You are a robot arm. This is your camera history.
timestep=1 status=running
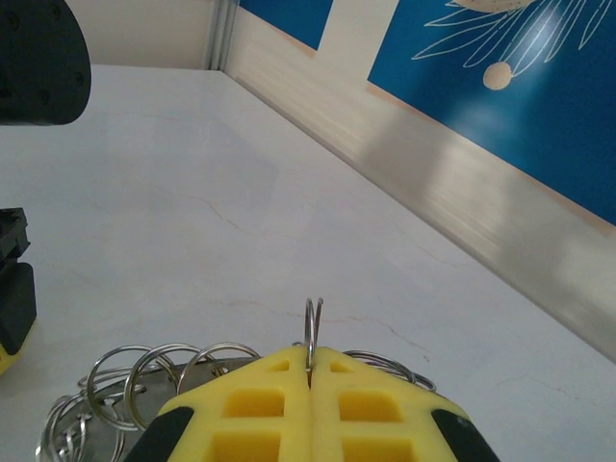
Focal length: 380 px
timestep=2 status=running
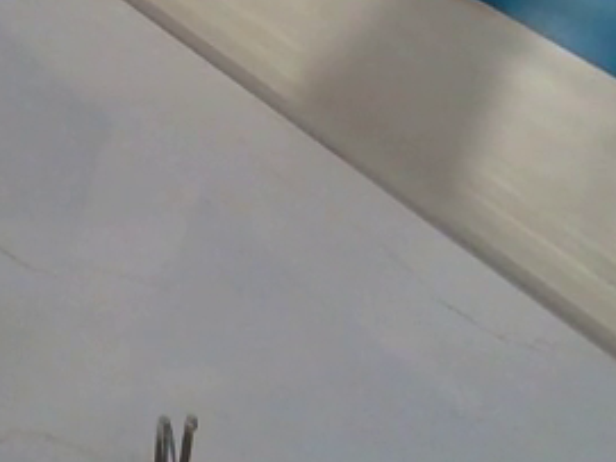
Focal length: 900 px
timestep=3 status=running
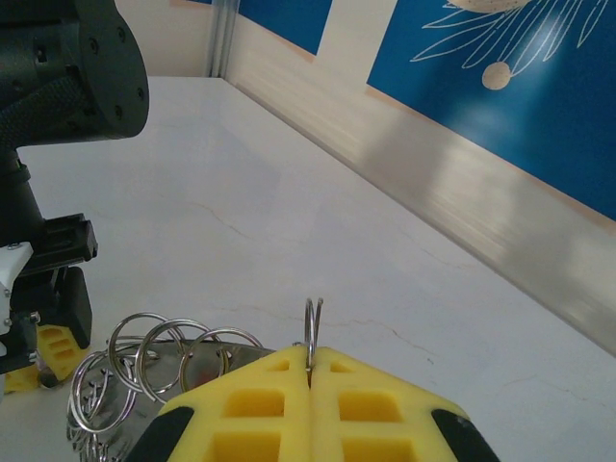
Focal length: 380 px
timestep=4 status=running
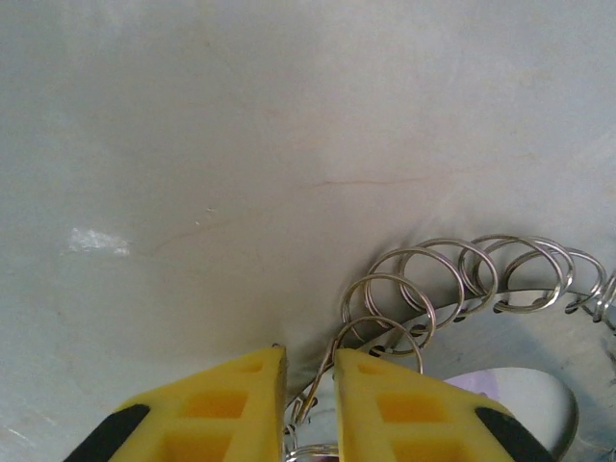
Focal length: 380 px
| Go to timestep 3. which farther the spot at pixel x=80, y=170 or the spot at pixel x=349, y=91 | spot at pixel x=349, y=91 |
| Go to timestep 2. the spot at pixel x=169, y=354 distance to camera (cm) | 40.2 |
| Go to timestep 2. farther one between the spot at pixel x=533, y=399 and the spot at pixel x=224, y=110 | spot at pixel x=224, y=110 |
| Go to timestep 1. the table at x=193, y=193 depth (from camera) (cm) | 45.3 |
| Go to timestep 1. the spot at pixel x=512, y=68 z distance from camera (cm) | 48.0 |
